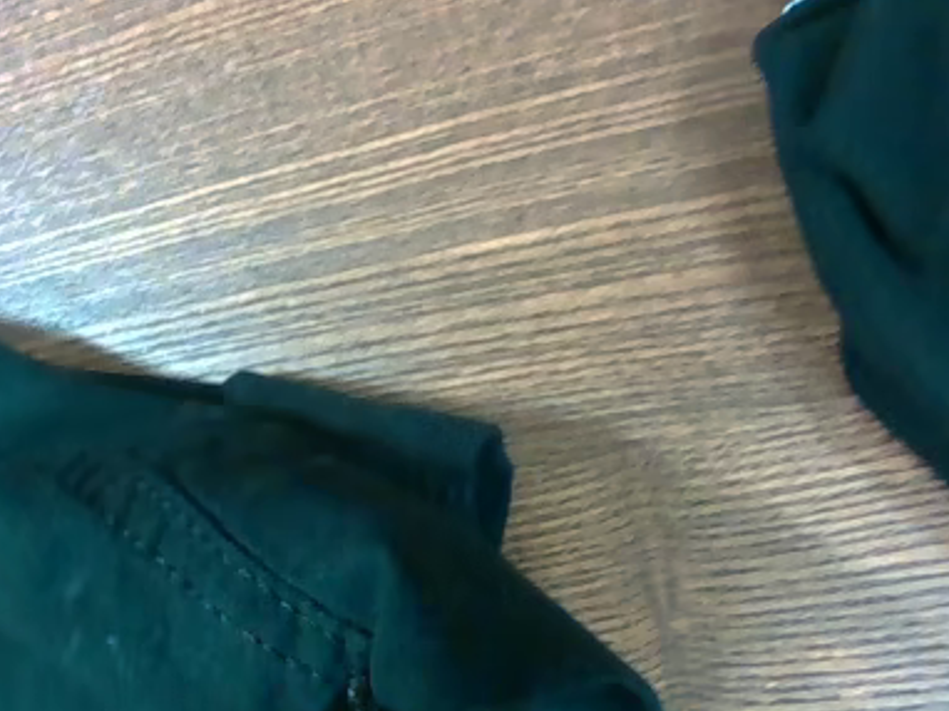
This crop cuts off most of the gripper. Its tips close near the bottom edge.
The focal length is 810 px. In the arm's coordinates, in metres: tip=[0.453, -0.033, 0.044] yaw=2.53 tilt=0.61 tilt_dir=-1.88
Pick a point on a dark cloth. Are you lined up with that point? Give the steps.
Dark cloth: pixel (21, 585)
Spot straight below the gripper: (477, 649)
Offset right in the picture ~ -0.095 m
Offset up in the picture ~ 0.009 m
Picture right, in the arm's axes = (cos(yaw), sin(yaw)) = (cos(2.53), sin(2.53)) = (-0.819, 0.574)
Picture up, in the arm's axes = (-sin(yaw), cos(yaw)) = (-0.574, -0.819)
Move = offset right * picture right + offset up * picture up = -0.095 * (-0.819, 0.574) + 0.009 * (-0.574, -0.819) = (0.073, -0.062) m
New position = tip + move = (0.453, -0.033) + (0.073, -0.062) = (0.526, -0.095) m
Distance to move = sqrt(0.073**2 + (-0.062)**2) = 0.096 m
Lined up (within 0.02 m)? 0.096 >= 0.02, so no
